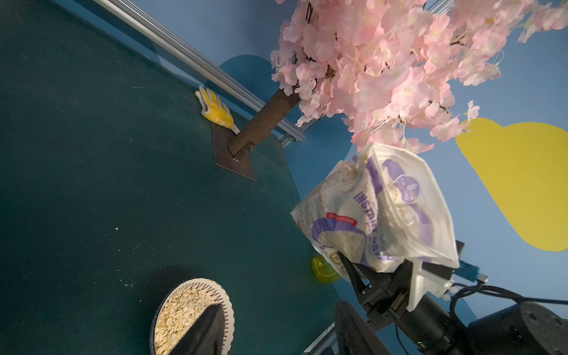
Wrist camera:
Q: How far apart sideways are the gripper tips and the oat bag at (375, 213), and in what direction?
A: right: 9.3 cm
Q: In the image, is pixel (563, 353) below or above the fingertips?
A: below
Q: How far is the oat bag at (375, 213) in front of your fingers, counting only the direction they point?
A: 10.1 cm
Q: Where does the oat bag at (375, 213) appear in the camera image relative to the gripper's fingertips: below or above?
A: above
